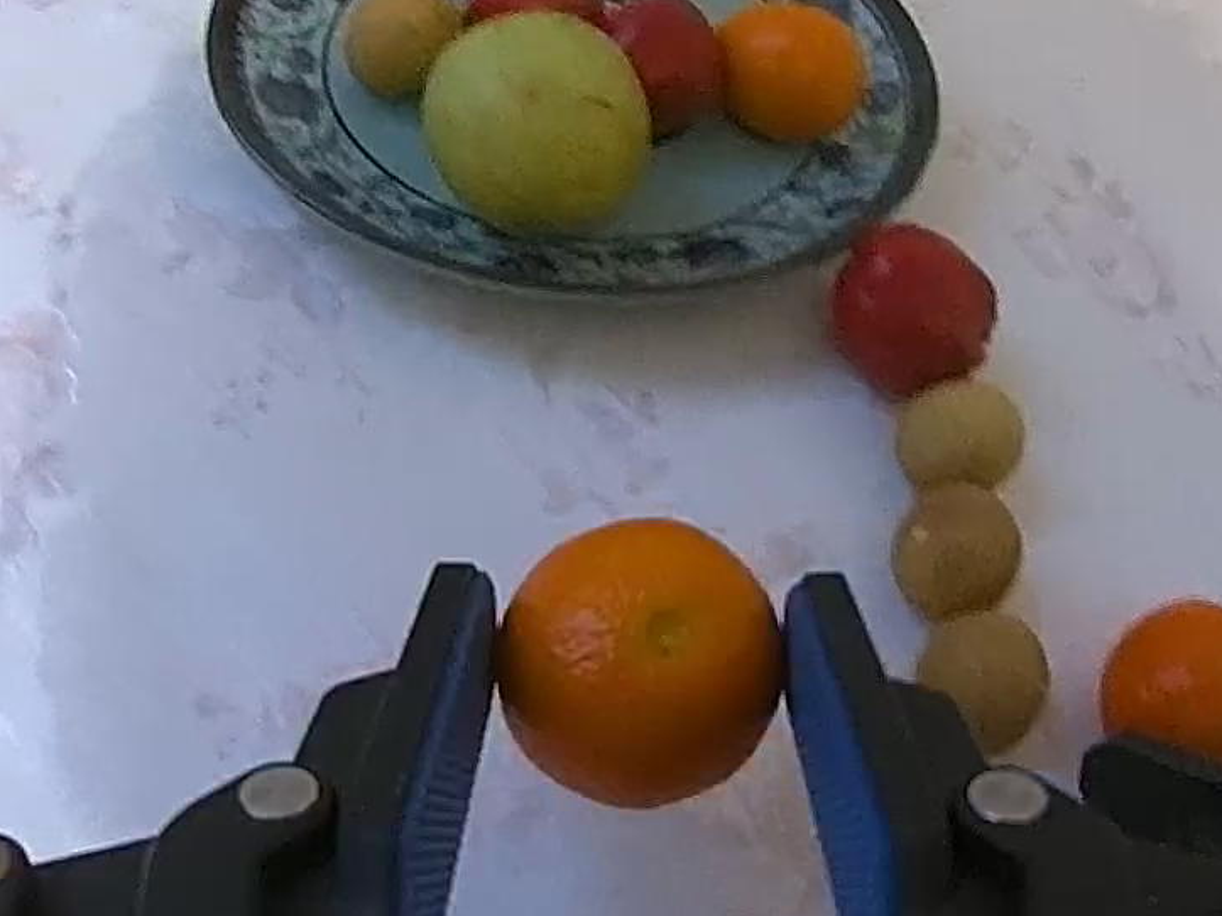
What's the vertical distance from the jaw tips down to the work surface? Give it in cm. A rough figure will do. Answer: 4
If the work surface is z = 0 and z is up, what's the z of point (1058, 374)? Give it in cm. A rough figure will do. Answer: 0
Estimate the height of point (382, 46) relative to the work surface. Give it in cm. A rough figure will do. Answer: 2
